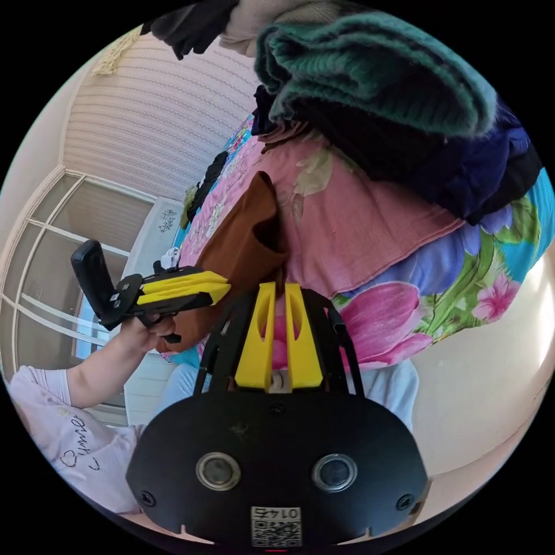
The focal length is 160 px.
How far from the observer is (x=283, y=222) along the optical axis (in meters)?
0.28

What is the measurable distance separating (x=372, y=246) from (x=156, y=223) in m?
2.53

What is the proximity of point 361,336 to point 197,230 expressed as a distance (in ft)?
3.48

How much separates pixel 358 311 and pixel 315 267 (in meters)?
0.08

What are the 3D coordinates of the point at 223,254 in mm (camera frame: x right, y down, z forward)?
(-143, -73, 395)

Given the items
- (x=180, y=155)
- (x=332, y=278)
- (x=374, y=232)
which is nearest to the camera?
(x=374, y=232)

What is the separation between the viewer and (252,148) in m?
0.56

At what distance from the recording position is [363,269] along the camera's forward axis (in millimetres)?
163

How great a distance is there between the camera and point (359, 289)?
17.2cm

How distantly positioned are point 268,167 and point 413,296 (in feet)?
1.53

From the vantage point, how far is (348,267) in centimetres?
17.9

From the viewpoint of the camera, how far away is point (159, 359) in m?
1.44

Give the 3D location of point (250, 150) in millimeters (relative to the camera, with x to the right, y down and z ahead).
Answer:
(-131, -596, 577)

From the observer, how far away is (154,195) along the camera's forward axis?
6.069ft

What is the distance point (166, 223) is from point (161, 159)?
920 millimetres

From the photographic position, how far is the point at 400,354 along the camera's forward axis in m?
0.17

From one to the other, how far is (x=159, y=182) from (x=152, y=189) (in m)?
0.17

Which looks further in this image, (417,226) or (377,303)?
(377,303)

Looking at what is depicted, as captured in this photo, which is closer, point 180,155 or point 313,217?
point 313,217

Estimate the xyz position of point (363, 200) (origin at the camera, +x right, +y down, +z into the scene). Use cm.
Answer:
(10.3, -10.0, 16.7)

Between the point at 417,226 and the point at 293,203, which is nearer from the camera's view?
the point at 417,226

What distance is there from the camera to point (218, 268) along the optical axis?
401 millimetres

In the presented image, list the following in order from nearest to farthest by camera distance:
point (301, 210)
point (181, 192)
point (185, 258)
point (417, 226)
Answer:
1. point (417, 226)
2. point (301, 210)
3. point (185, 258)
4. point (181, 192)
